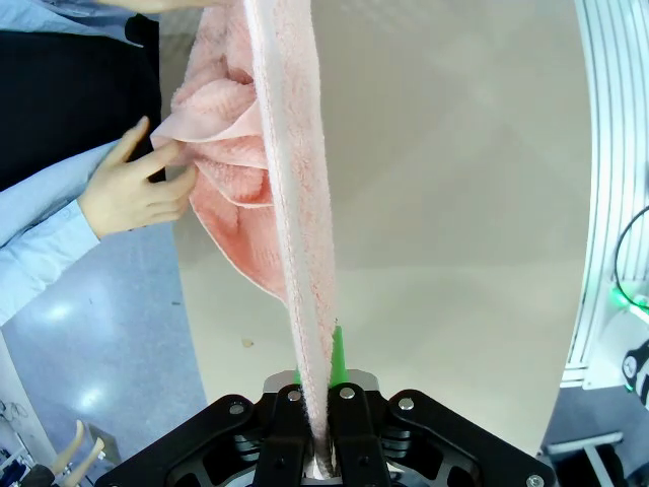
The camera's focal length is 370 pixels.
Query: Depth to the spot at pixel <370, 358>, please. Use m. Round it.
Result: Around 0.5 m
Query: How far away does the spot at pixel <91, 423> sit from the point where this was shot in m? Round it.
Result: Around 2.0 m
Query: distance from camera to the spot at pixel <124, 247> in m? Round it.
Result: Around 1.6 m
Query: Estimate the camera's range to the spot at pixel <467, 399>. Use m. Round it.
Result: Around 0.5 m
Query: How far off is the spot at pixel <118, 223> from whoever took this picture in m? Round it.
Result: Around 0.4 m
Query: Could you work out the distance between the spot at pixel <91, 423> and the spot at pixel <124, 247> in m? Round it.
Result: Around 1.5 m
